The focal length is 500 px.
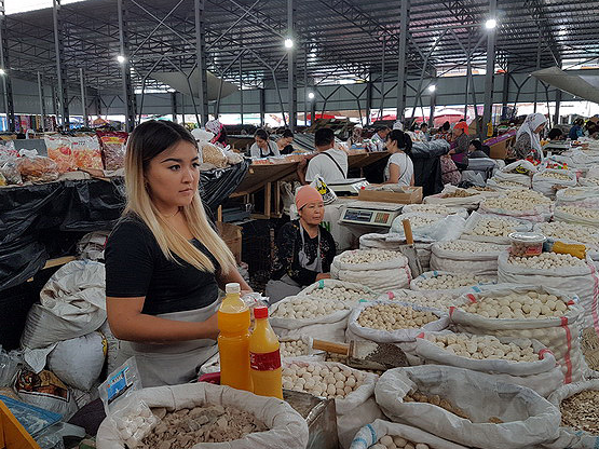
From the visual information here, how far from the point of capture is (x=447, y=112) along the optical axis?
2940 centimetres

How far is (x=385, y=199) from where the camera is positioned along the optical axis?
434cm

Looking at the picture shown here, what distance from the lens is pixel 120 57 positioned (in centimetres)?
1265

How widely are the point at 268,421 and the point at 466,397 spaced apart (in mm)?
860

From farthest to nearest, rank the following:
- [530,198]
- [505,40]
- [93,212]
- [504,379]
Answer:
[505,40], [530,198], [93,212], [504,379]

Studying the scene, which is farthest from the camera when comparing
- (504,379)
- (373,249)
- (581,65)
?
(581,65)

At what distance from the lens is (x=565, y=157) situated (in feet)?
25.8

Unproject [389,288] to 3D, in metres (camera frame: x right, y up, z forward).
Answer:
(0.51, -0.36, 2.78)

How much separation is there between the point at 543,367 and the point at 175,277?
126 centimetres

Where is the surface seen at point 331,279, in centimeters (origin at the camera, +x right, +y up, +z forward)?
(18, -31, 279)

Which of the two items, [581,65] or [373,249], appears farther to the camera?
[581,65]

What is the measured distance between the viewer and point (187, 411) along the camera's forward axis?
3.85 feet

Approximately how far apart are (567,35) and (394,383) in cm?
2137

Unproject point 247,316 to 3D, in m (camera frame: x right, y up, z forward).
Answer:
(-0.13, -0.23, 1.20)

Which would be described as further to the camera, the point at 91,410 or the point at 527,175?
the point at 527,175

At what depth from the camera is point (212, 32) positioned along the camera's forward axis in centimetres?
1829

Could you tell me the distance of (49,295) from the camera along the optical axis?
10.8ft

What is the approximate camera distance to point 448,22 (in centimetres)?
1642

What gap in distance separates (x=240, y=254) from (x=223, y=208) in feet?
2.78

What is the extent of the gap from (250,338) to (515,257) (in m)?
2.00

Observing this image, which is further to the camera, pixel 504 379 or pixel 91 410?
pixel 91 410

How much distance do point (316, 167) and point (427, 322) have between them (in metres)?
3.18

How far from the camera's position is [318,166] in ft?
16.7
